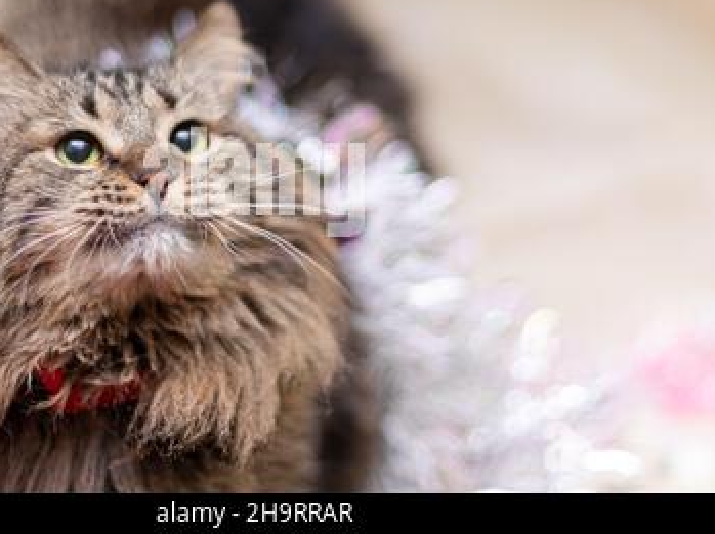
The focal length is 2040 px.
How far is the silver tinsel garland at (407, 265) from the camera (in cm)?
71.9
